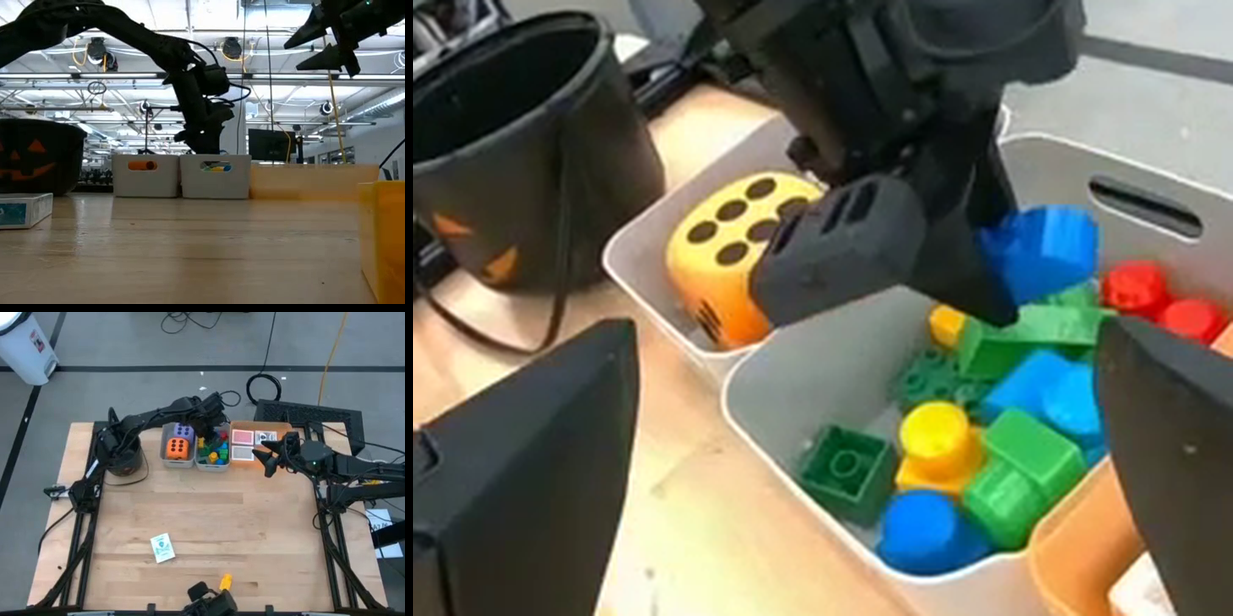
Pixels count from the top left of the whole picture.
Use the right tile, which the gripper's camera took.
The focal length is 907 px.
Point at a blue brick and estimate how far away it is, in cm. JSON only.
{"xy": [1049, 239], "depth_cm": 34.2}
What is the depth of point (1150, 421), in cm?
9.2
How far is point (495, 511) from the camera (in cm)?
6.6
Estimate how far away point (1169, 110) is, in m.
1.82
